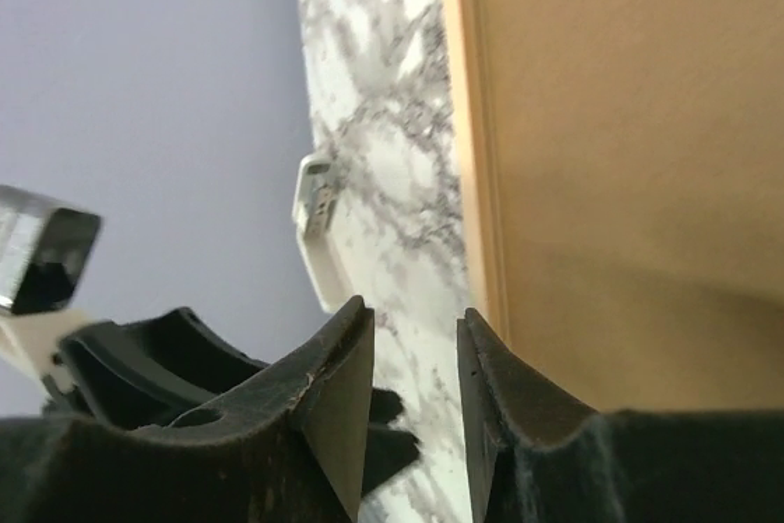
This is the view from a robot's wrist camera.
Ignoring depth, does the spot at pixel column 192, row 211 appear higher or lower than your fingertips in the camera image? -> higher
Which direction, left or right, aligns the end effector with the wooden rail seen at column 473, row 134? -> right
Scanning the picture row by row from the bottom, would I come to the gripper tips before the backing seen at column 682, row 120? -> yes
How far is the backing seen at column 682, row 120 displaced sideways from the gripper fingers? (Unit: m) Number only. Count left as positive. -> -0.08
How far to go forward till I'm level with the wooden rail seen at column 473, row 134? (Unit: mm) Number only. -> 112
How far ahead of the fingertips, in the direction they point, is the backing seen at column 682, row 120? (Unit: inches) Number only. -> 2
